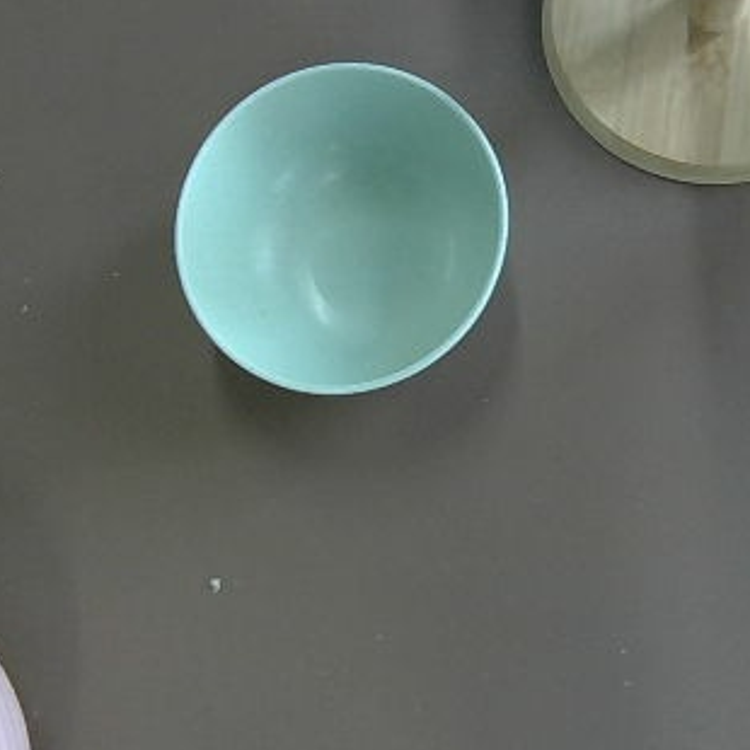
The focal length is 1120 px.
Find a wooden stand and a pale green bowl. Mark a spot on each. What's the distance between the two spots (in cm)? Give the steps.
Wooden stand: pixel (722, 15), depth ~ 45.7 cm
Pale green bowl: pixel (344, 204), depth ~ 48.5 cm
Offset in the image plane ~ 17.3 cm
Depth offset = 48.5 - 45.7 = 2.8 cm
Straight-line distance = sqrt(offset in the image plane**2 + depth offset**2) = sqrt(17.3**2 + 2.8**2) = 17.5 cm
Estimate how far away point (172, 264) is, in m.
0.508
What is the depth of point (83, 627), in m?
0.486
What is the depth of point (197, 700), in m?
0.473
